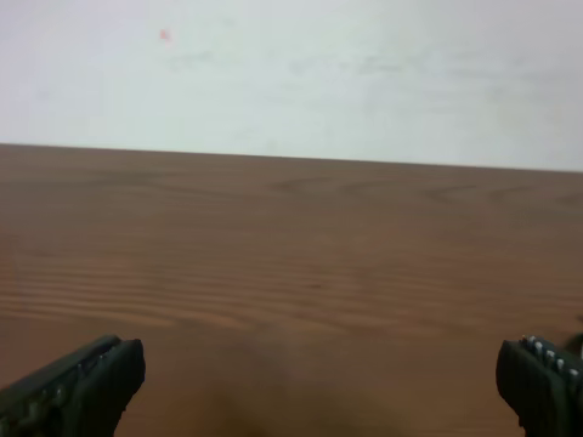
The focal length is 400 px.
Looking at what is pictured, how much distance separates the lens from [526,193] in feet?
1.760

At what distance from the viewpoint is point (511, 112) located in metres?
0.559

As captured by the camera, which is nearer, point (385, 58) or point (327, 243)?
point (327, 243)

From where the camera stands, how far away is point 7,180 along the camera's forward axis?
53.4cm

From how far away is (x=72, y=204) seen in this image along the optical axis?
485 mm

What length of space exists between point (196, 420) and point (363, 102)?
463 millimetres

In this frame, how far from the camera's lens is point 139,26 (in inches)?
21.26

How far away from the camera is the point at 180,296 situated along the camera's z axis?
0.352m

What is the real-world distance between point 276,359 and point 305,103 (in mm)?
393

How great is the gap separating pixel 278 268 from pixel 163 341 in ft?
0.405

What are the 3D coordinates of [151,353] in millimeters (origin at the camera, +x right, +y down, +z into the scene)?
(-103, 100, 300)

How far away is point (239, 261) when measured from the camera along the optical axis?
0.395 metres

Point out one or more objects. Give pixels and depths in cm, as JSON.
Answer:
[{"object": "white wall", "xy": [321, 73], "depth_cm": 55.2}]

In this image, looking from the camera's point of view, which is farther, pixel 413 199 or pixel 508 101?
pixel 508 101

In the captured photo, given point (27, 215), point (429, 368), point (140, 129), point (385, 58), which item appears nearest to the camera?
point (429, 368)

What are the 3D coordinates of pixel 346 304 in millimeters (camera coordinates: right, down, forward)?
(49, 75, 345)

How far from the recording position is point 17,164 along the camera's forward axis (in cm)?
57.8

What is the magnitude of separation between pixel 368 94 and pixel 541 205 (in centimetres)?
28.4
